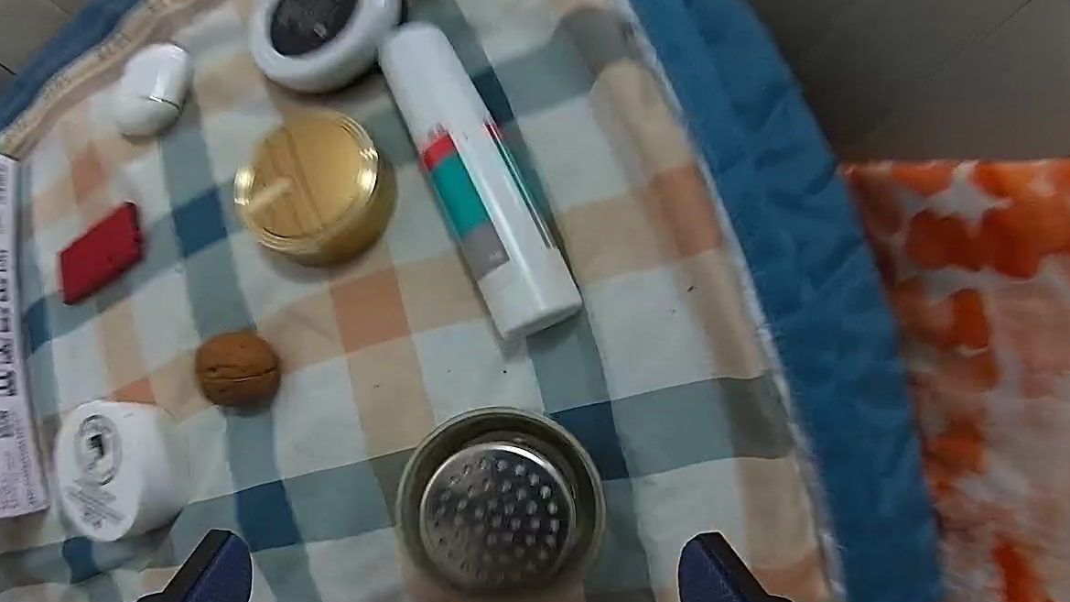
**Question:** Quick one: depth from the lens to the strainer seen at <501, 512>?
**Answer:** About 18.8 cm.

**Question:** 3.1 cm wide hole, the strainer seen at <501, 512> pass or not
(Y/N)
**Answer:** N.

